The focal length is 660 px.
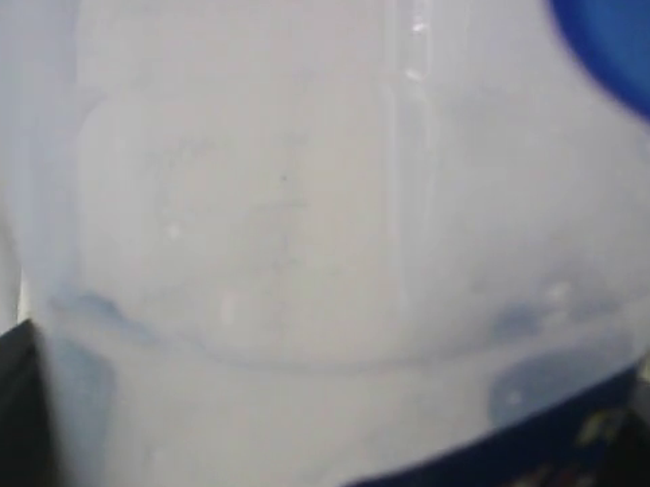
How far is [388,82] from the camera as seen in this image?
0.873 feet

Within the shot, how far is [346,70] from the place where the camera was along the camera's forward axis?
27.1 centimetres

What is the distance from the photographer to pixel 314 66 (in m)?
0.273

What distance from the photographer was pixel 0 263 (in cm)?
46.8
